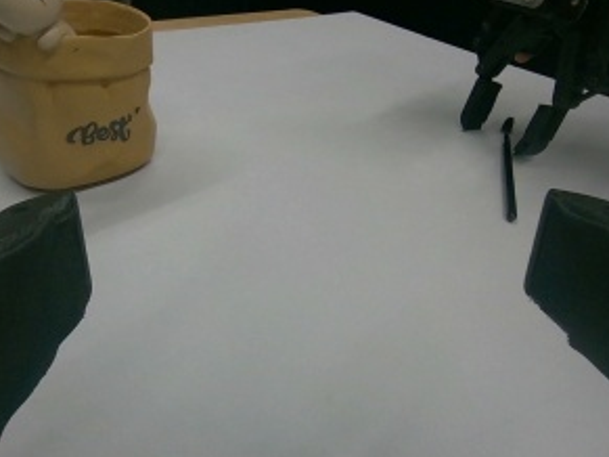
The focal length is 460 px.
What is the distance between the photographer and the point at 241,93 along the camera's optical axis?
1.220 ft

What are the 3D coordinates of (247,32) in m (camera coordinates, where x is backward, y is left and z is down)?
(-0.514, 0.065, -0.224)

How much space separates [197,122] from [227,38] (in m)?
0.211

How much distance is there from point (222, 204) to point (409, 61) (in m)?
0.374

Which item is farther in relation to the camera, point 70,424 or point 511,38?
point 511,38

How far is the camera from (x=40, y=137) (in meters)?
0.203

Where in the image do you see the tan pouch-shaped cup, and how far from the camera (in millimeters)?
(68,93), 197 millimeters

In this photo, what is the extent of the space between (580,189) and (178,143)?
0.284 m

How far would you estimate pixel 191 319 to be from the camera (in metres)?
0.177

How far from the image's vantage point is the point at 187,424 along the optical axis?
144 mm

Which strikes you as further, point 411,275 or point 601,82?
point 601,82

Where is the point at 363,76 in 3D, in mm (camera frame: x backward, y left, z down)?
(-460, -58, -153)

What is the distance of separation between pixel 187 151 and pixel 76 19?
0.305 feet

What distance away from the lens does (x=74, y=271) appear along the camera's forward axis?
77 millimetres

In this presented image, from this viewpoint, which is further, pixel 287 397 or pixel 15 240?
pixel 287 397

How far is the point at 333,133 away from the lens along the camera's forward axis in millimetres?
341

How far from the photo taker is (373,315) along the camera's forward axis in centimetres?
19.9

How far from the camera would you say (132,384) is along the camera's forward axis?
0.150 metres
